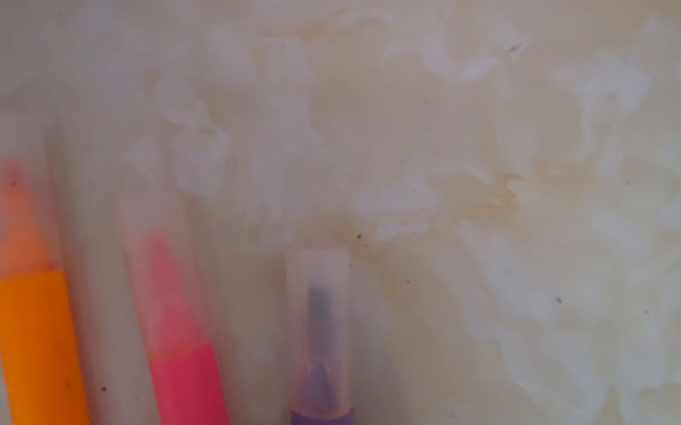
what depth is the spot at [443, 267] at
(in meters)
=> The spot at [443, 267] sits about 0.106 meters away.
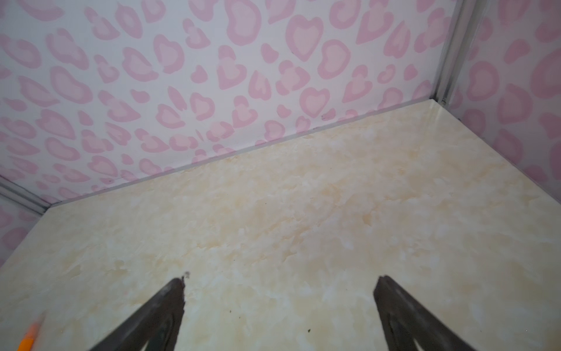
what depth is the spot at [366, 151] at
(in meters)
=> The spot at [366, 151] sits about 0.408 meters away.
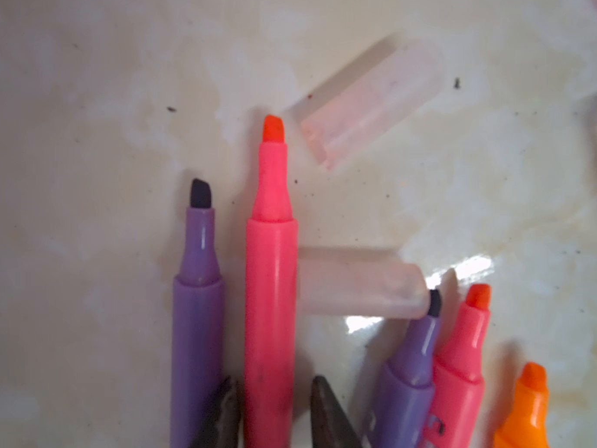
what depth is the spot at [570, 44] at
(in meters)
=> The spot at [570, 44] sits about 0.092 meters away.
